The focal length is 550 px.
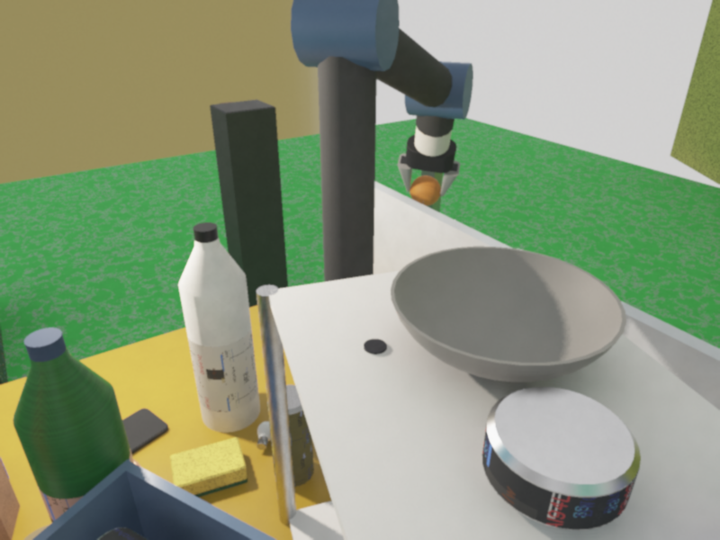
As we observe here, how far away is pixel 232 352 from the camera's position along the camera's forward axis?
75.2 centimetres

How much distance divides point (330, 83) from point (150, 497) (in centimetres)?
45.2

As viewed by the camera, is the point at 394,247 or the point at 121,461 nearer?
the point at 121,461

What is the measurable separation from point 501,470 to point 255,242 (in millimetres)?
1981

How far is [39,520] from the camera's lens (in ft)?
2.230

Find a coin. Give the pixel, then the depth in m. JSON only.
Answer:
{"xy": [374, 346], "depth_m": 0.446}

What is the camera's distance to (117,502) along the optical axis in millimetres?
534

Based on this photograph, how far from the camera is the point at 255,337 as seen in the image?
102.6 cm

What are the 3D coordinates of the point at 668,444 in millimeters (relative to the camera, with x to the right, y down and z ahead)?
(200, 113, 356)

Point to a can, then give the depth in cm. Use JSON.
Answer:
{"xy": [560, 458], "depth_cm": 30.0}

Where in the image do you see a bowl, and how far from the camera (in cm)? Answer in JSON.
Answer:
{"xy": [507, 312], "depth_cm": 48.7}

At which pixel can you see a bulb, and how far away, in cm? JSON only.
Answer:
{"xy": [263, 436], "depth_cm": 77.8}

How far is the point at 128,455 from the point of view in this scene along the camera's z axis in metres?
0.564

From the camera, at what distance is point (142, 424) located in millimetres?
814

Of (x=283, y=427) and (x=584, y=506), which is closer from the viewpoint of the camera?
(x=584, y=506)

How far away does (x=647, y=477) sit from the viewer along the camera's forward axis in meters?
0.333

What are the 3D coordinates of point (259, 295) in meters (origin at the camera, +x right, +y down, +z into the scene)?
(-0.095, 0.024, 0.523)

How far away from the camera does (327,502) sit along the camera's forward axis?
0.692 meters

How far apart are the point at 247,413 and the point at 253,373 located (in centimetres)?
6.4

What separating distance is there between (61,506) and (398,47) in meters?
0.590

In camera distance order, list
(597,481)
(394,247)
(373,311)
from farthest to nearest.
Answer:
(394,247)
(373,311)
(597,481)
